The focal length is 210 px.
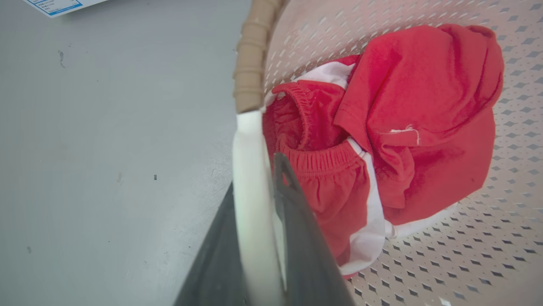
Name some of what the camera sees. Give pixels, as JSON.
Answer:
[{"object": "floor", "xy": [106, 148]}]

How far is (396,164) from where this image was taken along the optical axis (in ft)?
0.654

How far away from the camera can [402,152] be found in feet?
0.678

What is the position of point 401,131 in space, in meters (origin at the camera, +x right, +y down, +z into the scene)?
(0.132, -0.014, 0.206)

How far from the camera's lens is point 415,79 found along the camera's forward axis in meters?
0.212

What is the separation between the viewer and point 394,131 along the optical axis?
207mm

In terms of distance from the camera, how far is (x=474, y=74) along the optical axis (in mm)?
208

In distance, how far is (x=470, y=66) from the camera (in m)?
0.208

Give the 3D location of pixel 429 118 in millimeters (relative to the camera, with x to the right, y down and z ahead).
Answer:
(167, -29, 212)

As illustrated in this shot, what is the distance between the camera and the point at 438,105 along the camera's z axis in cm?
21.2

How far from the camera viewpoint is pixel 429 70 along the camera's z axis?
8.36 inches

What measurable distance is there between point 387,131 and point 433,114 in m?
0.056
